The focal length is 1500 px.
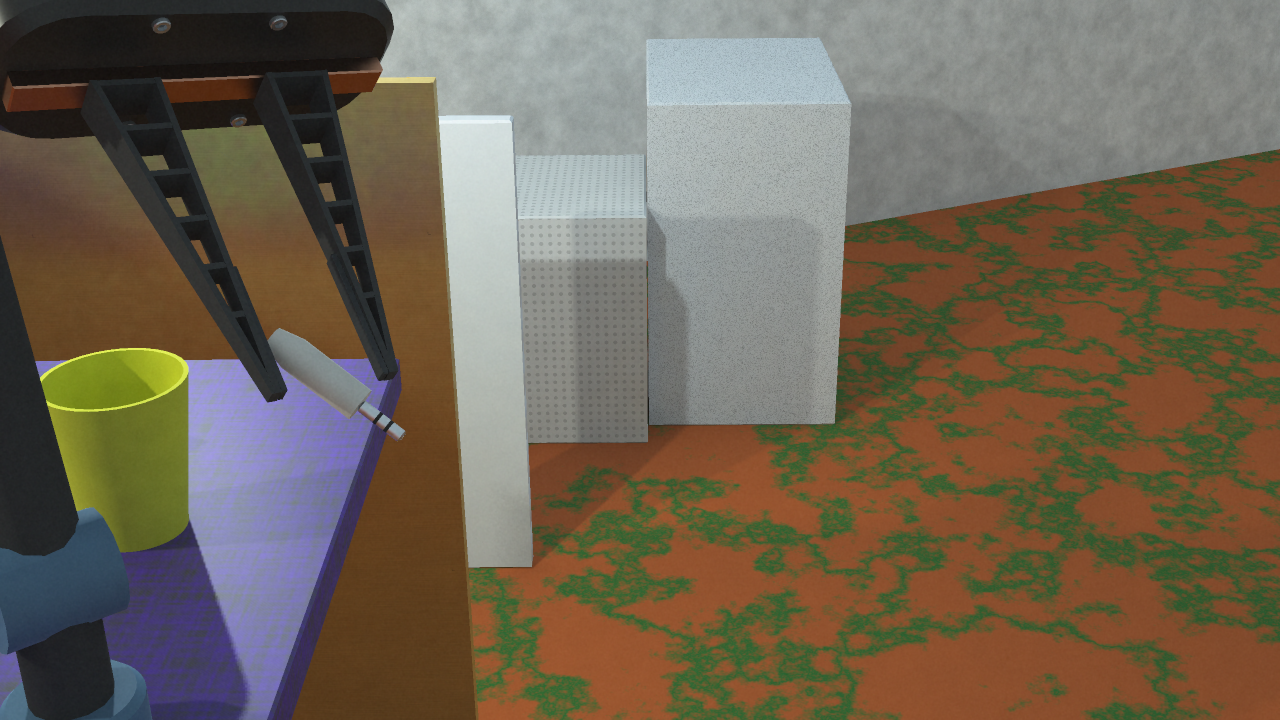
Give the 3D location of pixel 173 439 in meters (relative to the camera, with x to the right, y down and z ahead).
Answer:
(-0.282, 0.048, 0.903)

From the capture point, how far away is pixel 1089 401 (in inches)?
124.37

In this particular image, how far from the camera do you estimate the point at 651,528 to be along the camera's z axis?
2708 millimetres

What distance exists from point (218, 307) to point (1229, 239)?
13.252ft

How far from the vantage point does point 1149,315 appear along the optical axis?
3573 mm

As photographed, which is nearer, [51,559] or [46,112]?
[46,112]

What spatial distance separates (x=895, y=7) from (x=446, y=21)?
4.074 ft

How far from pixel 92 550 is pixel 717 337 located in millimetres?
2331

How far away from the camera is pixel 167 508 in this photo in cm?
91.9

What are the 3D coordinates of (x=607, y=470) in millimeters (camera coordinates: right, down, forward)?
(-63, 215, 2905)

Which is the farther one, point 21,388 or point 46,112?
point 21,388

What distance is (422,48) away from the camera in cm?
344.9

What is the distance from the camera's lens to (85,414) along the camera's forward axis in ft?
2.836

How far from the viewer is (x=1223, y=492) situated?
110.56 inches

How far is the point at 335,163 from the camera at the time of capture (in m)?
0.430

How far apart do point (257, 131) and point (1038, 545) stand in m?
1.765

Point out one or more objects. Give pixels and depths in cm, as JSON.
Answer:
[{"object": "cup", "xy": [125, 441], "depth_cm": 87.9}]

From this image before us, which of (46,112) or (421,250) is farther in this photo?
(421,250)
